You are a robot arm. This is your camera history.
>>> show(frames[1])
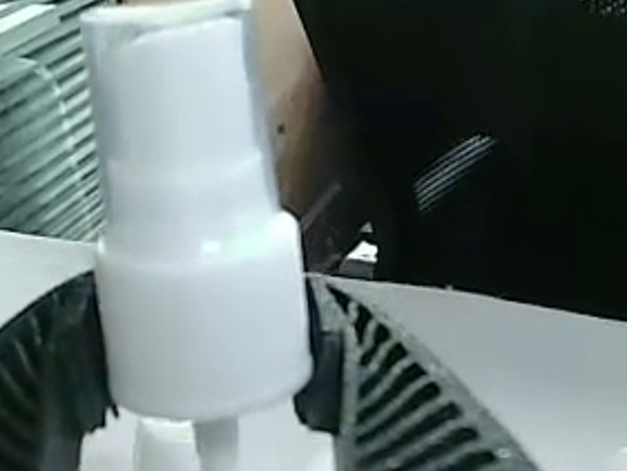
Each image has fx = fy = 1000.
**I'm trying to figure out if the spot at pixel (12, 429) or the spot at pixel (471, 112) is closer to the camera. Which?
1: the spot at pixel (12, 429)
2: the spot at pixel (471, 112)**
1

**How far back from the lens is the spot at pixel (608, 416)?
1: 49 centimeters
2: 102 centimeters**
1

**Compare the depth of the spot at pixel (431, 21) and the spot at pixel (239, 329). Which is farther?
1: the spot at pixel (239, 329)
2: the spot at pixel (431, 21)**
2

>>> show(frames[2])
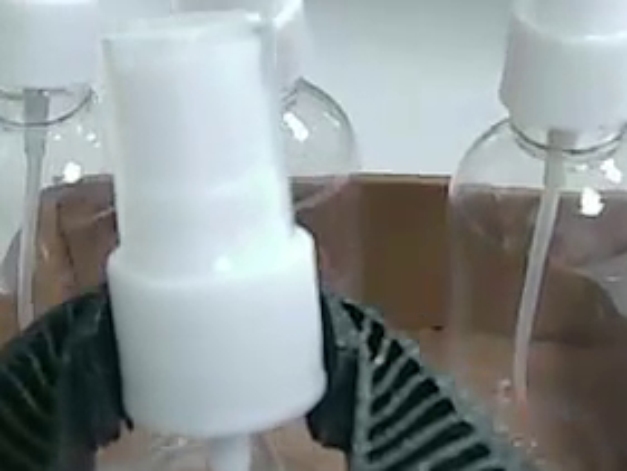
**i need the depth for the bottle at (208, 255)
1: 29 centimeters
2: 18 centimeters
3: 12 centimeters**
3

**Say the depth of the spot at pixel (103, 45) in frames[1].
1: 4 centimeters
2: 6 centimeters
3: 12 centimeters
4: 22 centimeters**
3

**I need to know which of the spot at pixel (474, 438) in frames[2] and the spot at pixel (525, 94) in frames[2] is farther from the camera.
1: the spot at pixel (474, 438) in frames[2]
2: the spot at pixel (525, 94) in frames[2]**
2

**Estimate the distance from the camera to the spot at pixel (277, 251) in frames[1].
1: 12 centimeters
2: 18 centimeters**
1

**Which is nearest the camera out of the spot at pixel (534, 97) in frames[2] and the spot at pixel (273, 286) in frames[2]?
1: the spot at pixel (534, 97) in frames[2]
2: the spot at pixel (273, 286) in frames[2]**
2

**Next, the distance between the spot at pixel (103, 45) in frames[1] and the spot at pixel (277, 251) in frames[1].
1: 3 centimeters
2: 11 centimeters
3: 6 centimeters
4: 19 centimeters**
1

